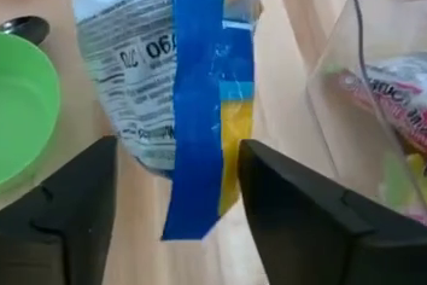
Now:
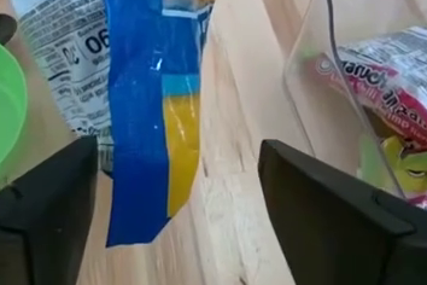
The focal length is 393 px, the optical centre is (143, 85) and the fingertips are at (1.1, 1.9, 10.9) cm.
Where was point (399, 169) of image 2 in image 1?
[423, 186]
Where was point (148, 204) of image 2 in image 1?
[202, 202]
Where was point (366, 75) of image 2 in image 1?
[390, 92]
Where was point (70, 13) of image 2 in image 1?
[134, 19]
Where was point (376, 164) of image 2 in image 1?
[401, 180]
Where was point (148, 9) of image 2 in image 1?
[212, 19]
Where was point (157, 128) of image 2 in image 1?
[214, 129]
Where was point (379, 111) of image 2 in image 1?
[402, 128]
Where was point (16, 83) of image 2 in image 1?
[49, 84]
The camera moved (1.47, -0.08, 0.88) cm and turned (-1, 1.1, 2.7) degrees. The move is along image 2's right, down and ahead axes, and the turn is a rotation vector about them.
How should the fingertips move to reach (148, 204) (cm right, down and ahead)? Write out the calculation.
In image 1: (202, 202)
Lens distortion: small
With the camera's turn undone = (202, 202) rotated by (1, -1.1, -2.7) degrees = (199, 192)
Shift in x = 199 − 148 = 51 px
Pixels from centre = 199 − 143 = 56 px
Depth = (focal length × move right − pixels from centre × move ahead) ÷ shift = (393 × 1.47 − 56 × 0.88) ÷ 51 = (577.71 − 49.28) ÷ 51 = 528.43 ÷ 51 = 10.4 cm
Right of the camera = (x − centre x) × depth ÷ focal length = (148 − 143) × 10.4 ÷ 393 = 0.1 cm
Down from the camera = (y − centre y) × depth ÷ focal length = (204 − 85) × 10.4 ÷ 393 = 3.1 cm
Offset = (right, down, depth) − fingertips = (0.1, 3.1, 10.4) − (1.1, 1.9, 10.9) = (-1.0, 1.2, -0.5) cm
Between the fingers? maybe
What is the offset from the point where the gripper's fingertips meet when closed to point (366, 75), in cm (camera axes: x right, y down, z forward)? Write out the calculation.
In image 1: (390, 92)
Lens distortion: small
With the camera's turn undone = (390, 92) rotated by (1, -1.1, -2.7) degrees = (380, 74)
Shift in x = 380 − 366 = 14 px
Pixels from centre = 380 − 143 = 237 px
Depth = (focal length × move right − pixels from centre × move ahead) ÷ shift = (393 × 1.47 − 237 × 0.88) ÷ 14 = (577.71 − 208.56) ÷ 14 = 369.15 ÷ 14 = 26.4 cm
Right of the camera = (x − centre x) × depth ÷ focal length = (366 − 143) × 26.4 ÷ 393 = 15.0 cm
Down from the camera = (y − centre y) × depth ÷ focal length = (75 − 85) × 26.4 ÷ 393 = -0.7 cm
Offset = (right, down, depth) − fingertips = (15.0, -0.7, 26.4) − (1.1, 1.9, 10.9) = (13.9, -2.6, 15.5) cm
Between the fingers? no
